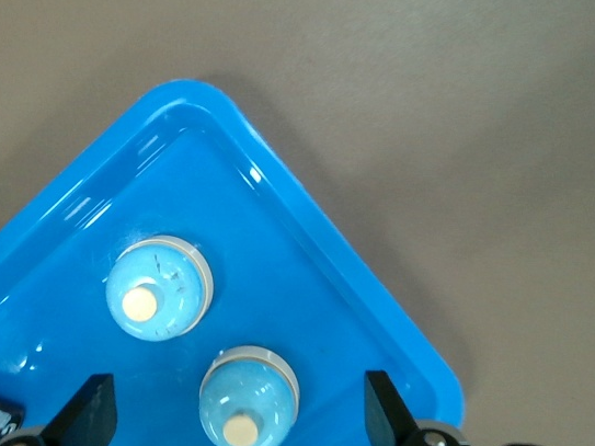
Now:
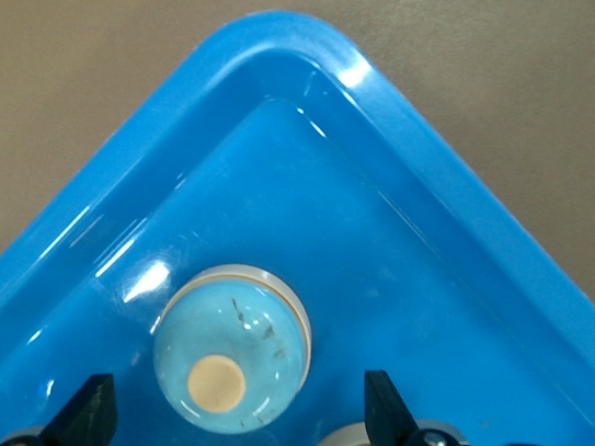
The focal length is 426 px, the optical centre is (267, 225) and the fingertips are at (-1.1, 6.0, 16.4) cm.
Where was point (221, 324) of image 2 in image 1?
[145, 270]
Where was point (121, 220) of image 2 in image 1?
[93, 199]
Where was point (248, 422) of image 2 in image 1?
[160, 332]
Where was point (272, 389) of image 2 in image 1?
[176, 311]
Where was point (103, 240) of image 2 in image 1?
[82, 211]
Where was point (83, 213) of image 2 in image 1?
[68, 193]
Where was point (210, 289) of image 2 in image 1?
[142, 249]
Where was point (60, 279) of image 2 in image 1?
[52, 235]
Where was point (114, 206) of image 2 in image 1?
[89, 190]
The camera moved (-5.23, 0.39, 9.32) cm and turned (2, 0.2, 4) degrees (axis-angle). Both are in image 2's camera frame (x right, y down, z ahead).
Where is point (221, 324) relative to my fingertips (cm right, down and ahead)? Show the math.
Same point in image 1: (145, 270)
Lens distortion: small
Without the rotation = (145, 270) rotated by (-2, -0.2, -4) degrees = (147, 294)
Shift in x = 147 - 221 = -74 px
Pixels from centre = 147 - 267 = -120 px
Depth = (focal length * move right - pixels from centre * move ahead) / shift = (426 * (-5.23) - (-120) * 9.32) / (-74) = (-2227.98 - (-1118.4)) / (-74) = -1109.58 / (-74) = 15.0 cm
Right of the camera = (x - centre x) * depth / focal length = (221 - 267) * 15.0 / 426 = -1.6 cm
Down from the camera = (y - centre y) * depth / focal length = (324 - 225) * 15.0 / 426 = 3.5 cm
Offset = (right, down, depth) - fingertips = (-1.6, 3.5, 15.0) - (-1.1, 6.0, 16.4) = (-0.5, -2.5, -1.4) cm
If I closed now, would that point be between the fingertips? no
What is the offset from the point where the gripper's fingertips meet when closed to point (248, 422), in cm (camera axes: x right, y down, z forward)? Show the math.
Same point in image 1: (160, 332)
Lens distortion: small
Without the rotation = (160, 332) rotated by (-2, -0.2, -4) degrees = (166, 355)
Shift in x = 166 - 248 = -82 px
Pixels from centre = 166 - 267 = -101 px
Depth = (focal length * move right - pixels from centre * move ahead) / shift = (426 * (-5.23) - (-101) * 9.32) / (-82) = (-2227.98 - (-941.32)) / (-82) = -1286.66 / (-82) = 15.7 cm
Right of the camera = (x - centre x) * depth / focal length = (248 - 267) * 15.7 / 426 = -0.7 cm
Down from the camera = (y - centre y) * depth / focal length = (422 - 225) * 15.7 / 426 = 7.3 cm
Offset = (right, down, depth) - fingertips = (-0.7, 7.3, 15.7) - (-1.1, 6.0, 16.4) = (0.4, 1.3, -0.7) cm
If I closed now, would that point be between the fingertips? maybe
